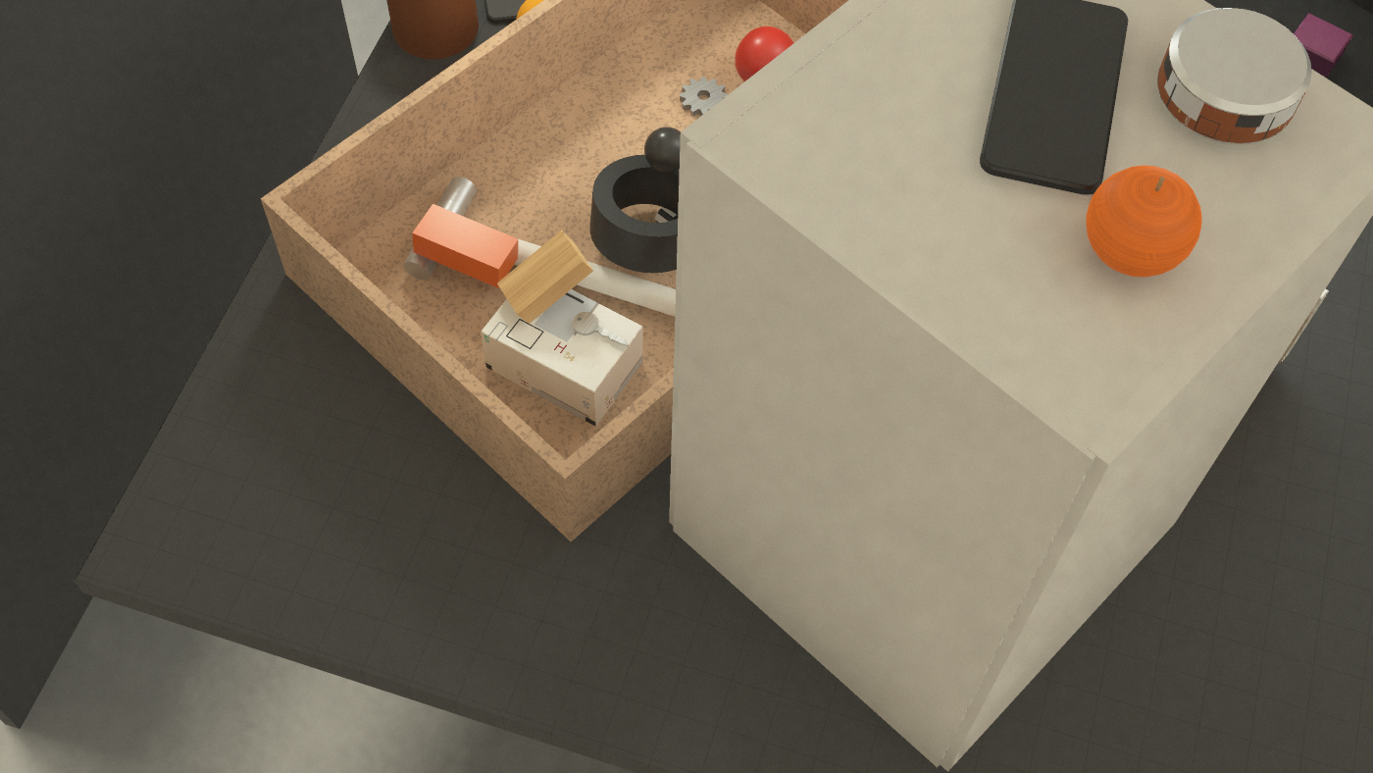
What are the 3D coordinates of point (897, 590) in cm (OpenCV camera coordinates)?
(15.1, 14.6, 116.0)

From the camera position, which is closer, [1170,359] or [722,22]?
[1170,359]

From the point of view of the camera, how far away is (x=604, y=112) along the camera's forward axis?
1670 mm

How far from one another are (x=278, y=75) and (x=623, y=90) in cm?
67.0

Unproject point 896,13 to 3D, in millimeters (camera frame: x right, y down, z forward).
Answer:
(134, -237, 1030)

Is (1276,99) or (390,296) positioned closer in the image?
(1276,99)

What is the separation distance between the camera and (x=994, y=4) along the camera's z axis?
40.76 inches

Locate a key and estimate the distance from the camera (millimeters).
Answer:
[592, 326], 1457 millimeters

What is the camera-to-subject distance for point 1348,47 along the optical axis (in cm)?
119.3

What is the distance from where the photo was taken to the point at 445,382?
1.396 meters

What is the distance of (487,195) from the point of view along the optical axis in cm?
161.2

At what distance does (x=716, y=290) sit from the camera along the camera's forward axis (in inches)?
42.04

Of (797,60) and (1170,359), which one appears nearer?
(1170,359)

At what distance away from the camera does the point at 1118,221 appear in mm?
890

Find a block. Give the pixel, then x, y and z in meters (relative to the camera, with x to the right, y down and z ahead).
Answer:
(1322, 43), at (0.458, -0.247, 1.166)

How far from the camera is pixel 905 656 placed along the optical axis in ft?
4.028

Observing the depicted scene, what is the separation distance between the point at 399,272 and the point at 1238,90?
858 millimetres

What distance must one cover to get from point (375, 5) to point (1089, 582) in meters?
1.757

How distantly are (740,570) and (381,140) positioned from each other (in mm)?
530
